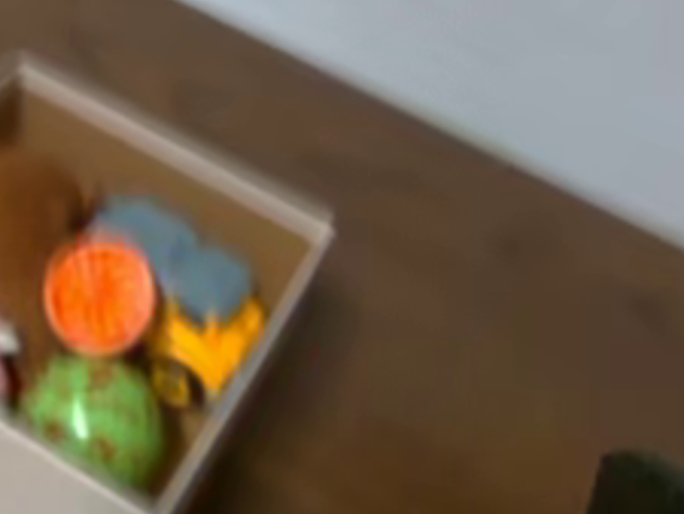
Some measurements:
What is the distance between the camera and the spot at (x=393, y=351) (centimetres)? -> 59.0
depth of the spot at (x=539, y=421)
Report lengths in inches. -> 23.3
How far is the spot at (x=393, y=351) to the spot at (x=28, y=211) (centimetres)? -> 23.4
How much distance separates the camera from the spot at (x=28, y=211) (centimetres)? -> 45.0
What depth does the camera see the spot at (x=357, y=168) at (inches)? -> 27.1
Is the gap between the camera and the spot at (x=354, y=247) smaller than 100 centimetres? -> Yes.
